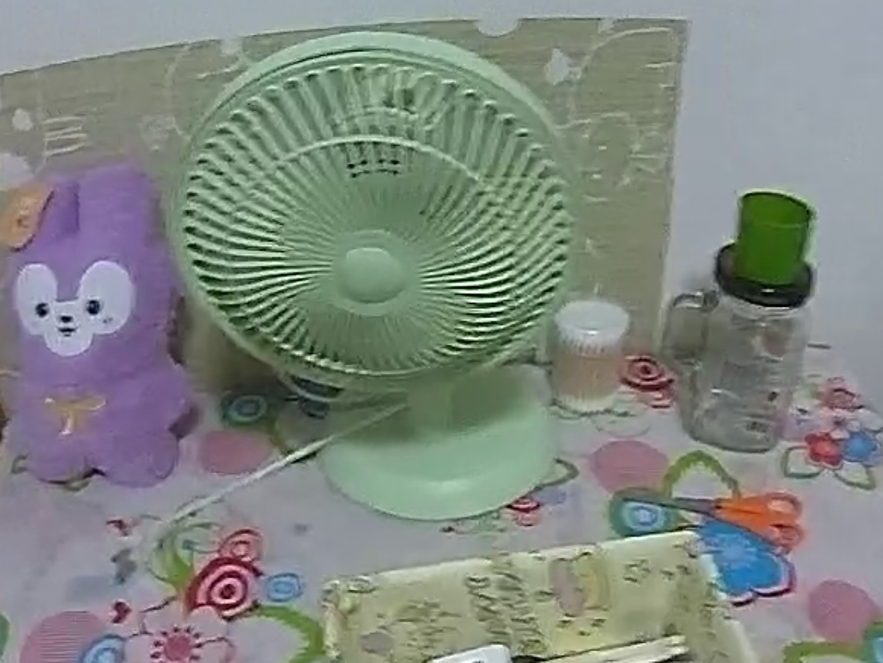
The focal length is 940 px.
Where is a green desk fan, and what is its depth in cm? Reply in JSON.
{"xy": [368, 213], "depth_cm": 44.1}
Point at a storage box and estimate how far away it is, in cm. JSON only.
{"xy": [629, 590], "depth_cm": 48.8}
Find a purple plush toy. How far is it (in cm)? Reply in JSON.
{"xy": [105, 399], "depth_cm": 62.7}
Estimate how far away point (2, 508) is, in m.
0.657
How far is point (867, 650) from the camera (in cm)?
52.6
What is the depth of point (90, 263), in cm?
60.7
